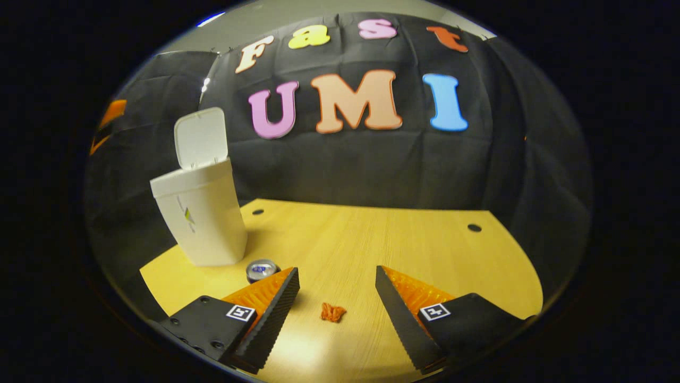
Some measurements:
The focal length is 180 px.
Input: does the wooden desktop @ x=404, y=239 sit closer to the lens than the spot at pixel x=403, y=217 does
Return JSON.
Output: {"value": true}
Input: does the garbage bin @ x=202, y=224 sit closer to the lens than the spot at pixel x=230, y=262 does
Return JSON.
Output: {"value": true}
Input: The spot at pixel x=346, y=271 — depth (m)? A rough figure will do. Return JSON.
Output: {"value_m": 0.37}
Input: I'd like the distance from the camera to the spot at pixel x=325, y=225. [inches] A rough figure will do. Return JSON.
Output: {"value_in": 23}
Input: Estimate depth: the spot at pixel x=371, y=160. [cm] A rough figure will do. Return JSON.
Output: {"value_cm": 68}
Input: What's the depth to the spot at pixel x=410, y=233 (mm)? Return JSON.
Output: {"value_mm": 511}
